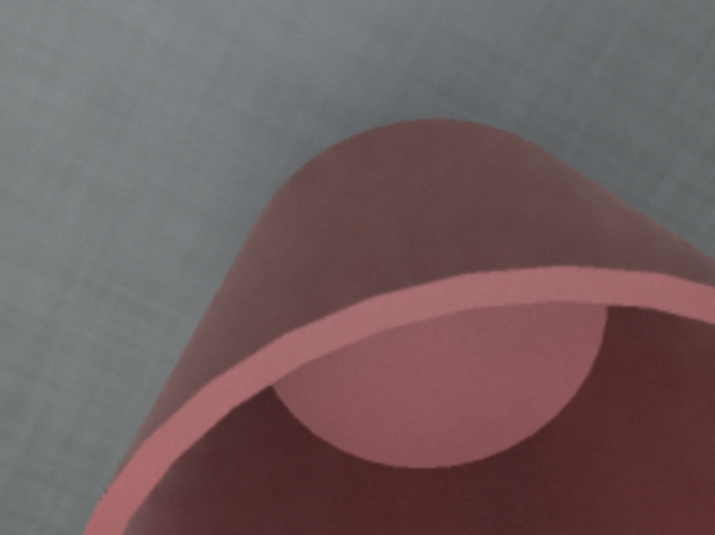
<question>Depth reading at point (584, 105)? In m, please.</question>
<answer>~0.184 m</answer>
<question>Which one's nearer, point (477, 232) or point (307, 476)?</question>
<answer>Point (477, 232)</answer>
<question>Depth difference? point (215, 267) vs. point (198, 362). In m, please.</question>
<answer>~0.079 m</answer>
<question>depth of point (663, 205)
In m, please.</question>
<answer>~0.190 m</answer>
